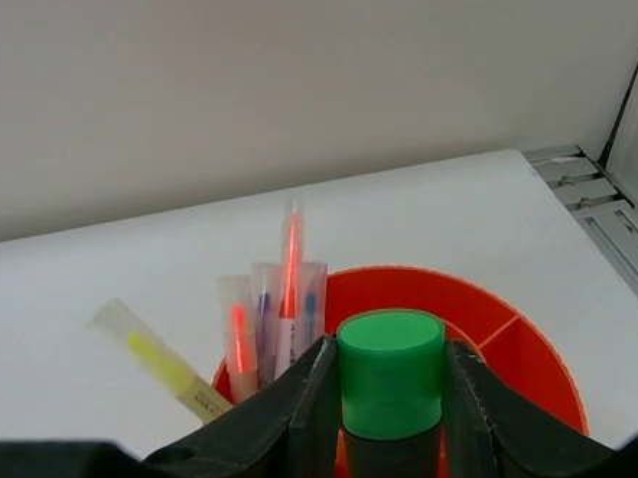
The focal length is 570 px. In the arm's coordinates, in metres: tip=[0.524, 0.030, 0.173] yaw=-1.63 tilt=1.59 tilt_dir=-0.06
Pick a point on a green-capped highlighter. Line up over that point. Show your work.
Green-capped highlighter: pixel (390, 361)
Spot straight below the gripper: (389, 351)
Gap right in the picture ≈ 0.000 m
Gap up in the picture ≈ -0.013 m
Picture right, in the arm's axes = (cos(yaw), sin(yaw)) = (cos(-1.63), sin(-1.63)) = (-0.059, -0.998)
Picture up, in the arm's axes = (-sin(yaw), cos(yaw)) = (0.998, -0.059)
Move = gap right × picture right + gap up × picture up = 0.000 × (-0.059, -0.998) + (-0.013) × (0.998, -0.059) = (-0.013, 0.001) m
New position = tip + move = (0.524, 0.030) + (-0.013, 0.001) = (0.511, 0.031) m
Length of the move = √((-0.013)² + 0.001²) = 0.013 m
Lined up before moving (within 0.02 m)? 0.013 < 0.02, so yes
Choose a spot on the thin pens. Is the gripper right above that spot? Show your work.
Thin pens: pixel (286, 306)
Spot straight below the gripper: (389, 351)
Gap right in the picture ≈ -0.037 m
Gap up in the picture ≈ 0.056 m
Picture right, in the arm's axes = (cos(yaw), sin(yaw)) = (cos(-1.63), sin(-1.63)) = (-0.059, -0.998)
Picture up, in the arm's axes = (-sin(yaw), cos(yaw)) = (0.998, -0.059)
Move = gap right × picture right + gap up × picture up = -0.037 × (-0.059, -0.998) + 0.056 × (0.998, -0.059) = (0.058, 0.034) m
New position = tip + move = (0.524, 0.030) + (0.058, 0.034) = (0.582, 0.064) m
Length of the move = √(0.058² + 0.034²) = 0.067 m
Lined up (within 0.02 m)? 0.067 ≥ 0.02, so no
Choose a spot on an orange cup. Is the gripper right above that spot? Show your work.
Orange cup: pixel (531, 361)
Spot straight below the gripper: (389, 351)
Gap right in the picture ≈ 0.068 m
Gap up in the picture ≈ 0.054 m
Picture right, in the arm's axes = (cos(yaw), sin(yaw)) = (cos(-1.63), sin(-1.63)) = (-0.059, -0.998)
Picture up, in the arm's axes = (-sin(yaw), cos(yaw)) = (0.998, -0.059)
Move = gap right × picture right + gap up × picture up = 0.068 × (-0.059, -0.998) + 0.054 × (0.998, -0.059) = (0.050, -0.071) m
New position = tip + move = (0.524, 0.030) + (0.050, -0.071) = (0.574, -0.041) m
Length of the move = √(0.050² + (-0.071)²) = 0.087 m
Lined up (within 0.02 m)? 0.087 ≥ 0.02, so no
